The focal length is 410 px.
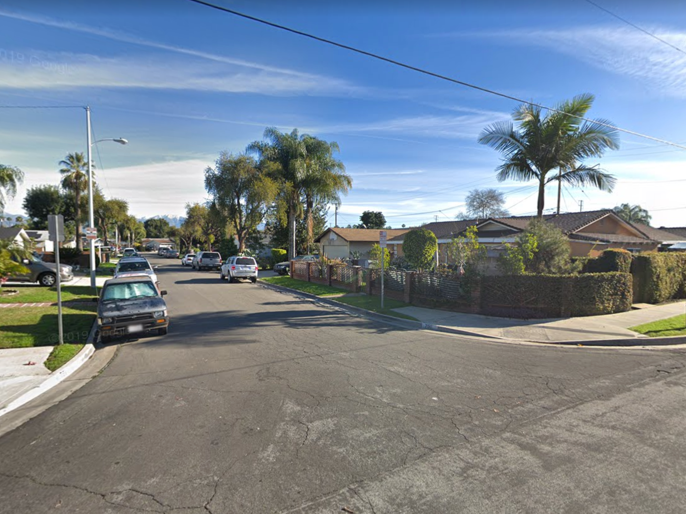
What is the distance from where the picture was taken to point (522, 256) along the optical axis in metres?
13.4

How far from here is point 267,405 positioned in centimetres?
582

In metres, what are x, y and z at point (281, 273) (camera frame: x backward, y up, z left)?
(-34.36, -1.33, 4.91)

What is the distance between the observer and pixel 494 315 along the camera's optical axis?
12.7 metres

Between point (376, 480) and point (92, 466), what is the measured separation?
2868mm

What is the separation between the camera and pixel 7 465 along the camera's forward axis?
4.60 metres

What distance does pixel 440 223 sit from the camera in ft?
119

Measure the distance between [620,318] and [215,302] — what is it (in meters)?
14.7

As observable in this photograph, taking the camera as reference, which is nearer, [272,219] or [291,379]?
[291,379]

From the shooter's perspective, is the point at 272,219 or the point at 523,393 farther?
the point at 272,219

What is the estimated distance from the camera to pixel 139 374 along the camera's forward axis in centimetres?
762

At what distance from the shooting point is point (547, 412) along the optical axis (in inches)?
208

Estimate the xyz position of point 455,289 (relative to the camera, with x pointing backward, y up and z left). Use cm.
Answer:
(-1401, -112, -393)

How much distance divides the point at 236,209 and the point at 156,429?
127 ft

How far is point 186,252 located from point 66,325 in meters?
61.9

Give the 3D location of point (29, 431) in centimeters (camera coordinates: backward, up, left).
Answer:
(-549, -214, 382)

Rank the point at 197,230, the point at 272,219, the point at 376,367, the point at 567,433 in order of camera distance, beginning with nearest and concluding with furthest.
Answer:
the point at 567,433 → the point at 376,367 → the point at 272,219 → the point at 197,230

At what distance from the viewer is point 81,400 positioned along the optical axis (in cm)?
649

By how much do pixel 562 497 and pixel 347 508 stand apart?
1841 millimetres

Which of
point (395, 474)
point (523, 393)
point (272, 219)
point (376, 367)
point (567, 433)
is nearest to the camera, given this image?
point (395, 474)

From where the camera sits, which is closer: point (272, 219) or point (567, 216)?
point (567, 216)

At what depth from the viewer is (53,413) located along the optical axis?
6.03m

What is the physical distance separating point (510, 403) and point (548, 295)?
7.82 metres
